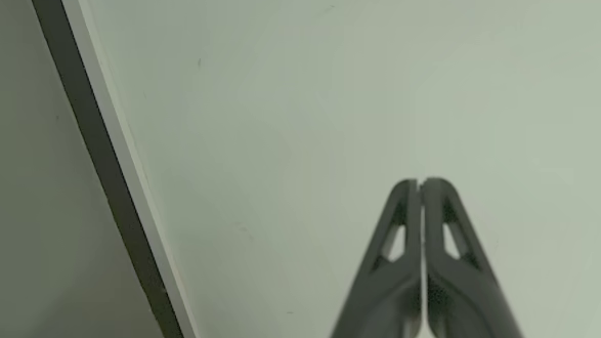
> does the spot at pixel (534, 164) exceed 40cm in distance from the camera
Answer yes or no.
Yes
> Is it the spot at pixel (308, 337) or the spot at pixel (186, 5) that's closer to the camera?
The spot at pixel (186, 5)
> Which is farther out, the spot at pixel (304, 263) or the spot at pixel (188, 115)?
The spot at pixel (304, 263)
> What distance separates the spot at pixel (59, 206) from the camera? Use cm.
~78.0cm
> What depth would a depth sensor at the camera report for the spot at pixel (202, 141)? Use cm.
~78.3cm
